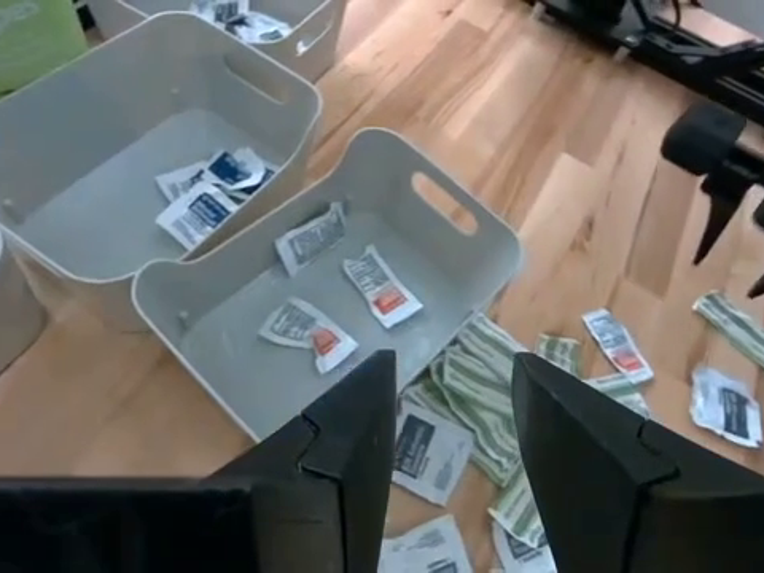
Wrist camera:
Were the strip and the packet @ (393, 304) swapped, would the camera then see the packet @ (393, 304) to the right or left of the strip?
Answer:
Right.
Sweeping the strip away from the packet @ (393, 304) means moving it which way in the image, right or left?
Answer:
Right.
